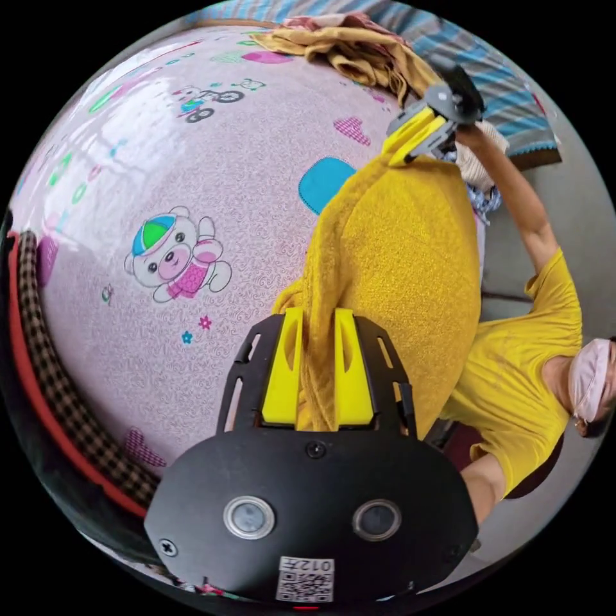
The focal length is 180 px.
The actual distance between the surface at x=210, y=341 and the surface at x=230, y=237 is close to 5.1 inches.
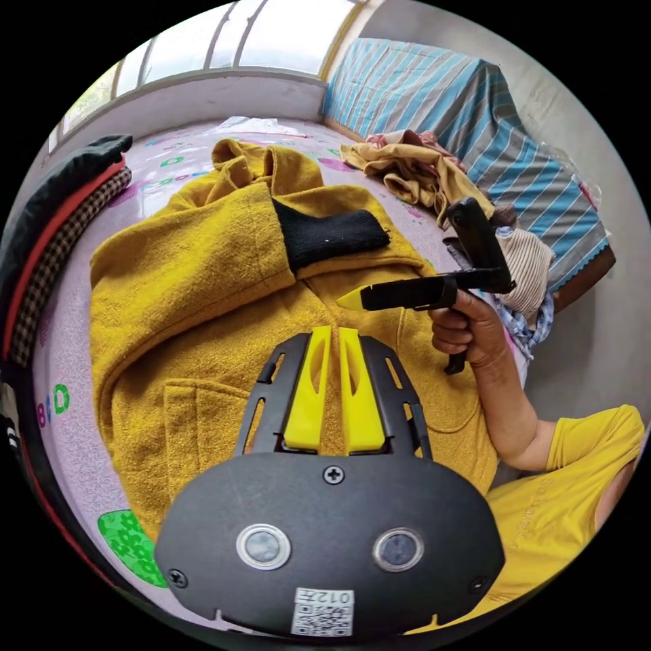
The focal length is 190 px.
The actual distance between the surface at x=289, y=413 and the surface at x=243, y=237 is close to 7.4 inches.
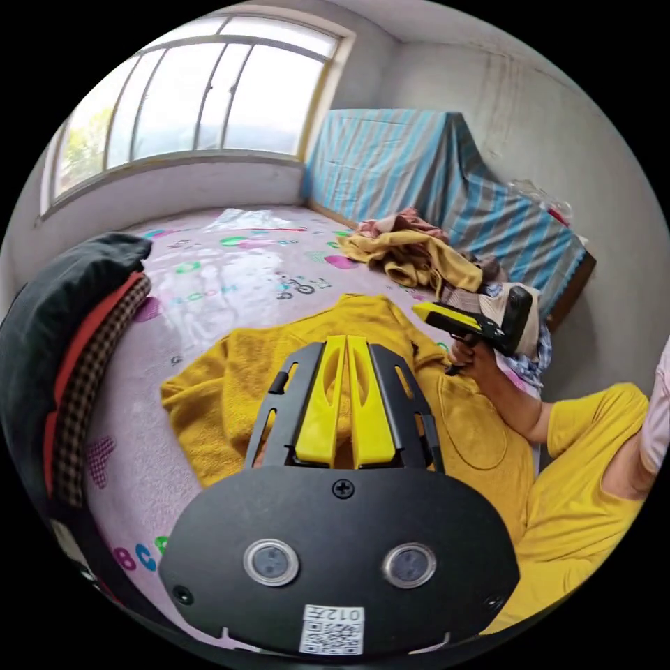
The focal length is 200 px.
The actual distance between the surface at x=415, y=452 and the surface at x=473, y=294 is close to 31.6 inches.
